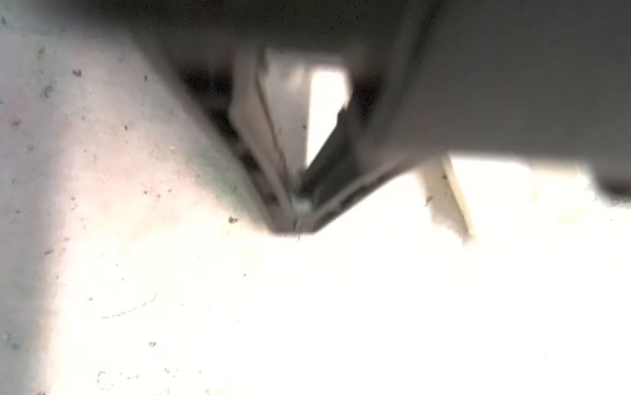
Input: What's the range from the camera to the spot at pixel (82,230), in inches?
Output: 4.7 inches
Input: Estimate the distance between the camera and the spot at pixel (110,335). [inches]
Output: 4.5 inches
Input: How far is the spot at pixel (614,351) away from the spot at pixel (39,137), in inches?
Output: 7.7 inches
